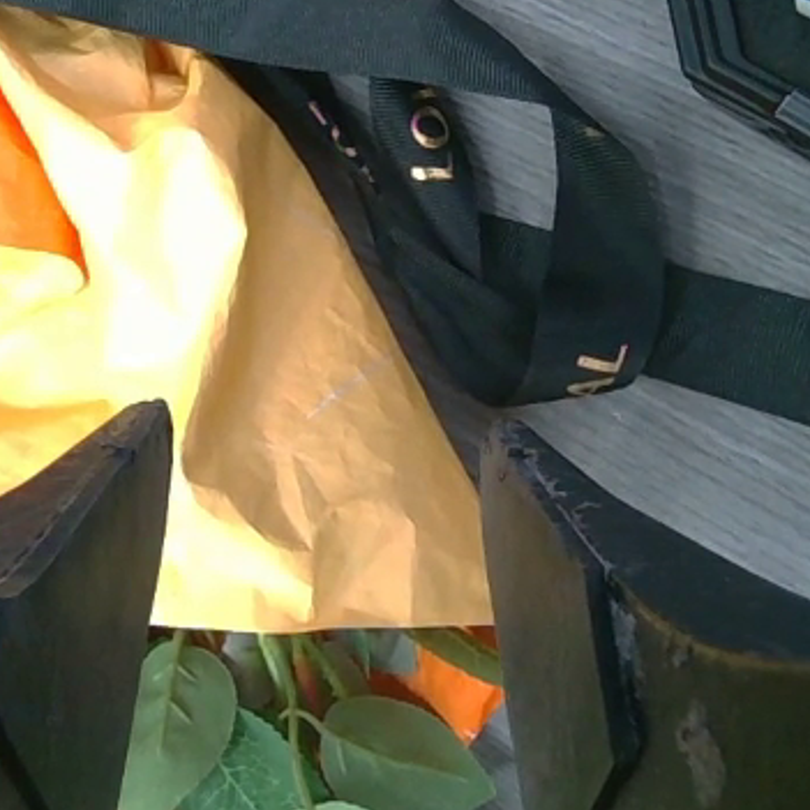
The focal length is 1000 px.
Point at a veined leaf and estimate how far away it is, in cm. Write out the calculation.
Pixel: (398, 767)
Endpoints: (323, 718), (471, 809)
Span in the image = sqrt((471 - 323)^2 + (809 - 718)^2) = 174 px
True span ≈ 3.9 cm
Depth = focal length * true span / span in the image = 1000 * 3.9 / 174 = 22.4 cm
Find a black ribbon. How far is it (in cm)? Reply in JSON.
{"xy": [561, 315], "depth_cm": 21.5}
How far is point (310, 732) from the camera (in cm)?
22.8
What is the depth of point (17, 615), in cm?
7.7
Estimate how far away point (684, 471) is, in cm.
21.8
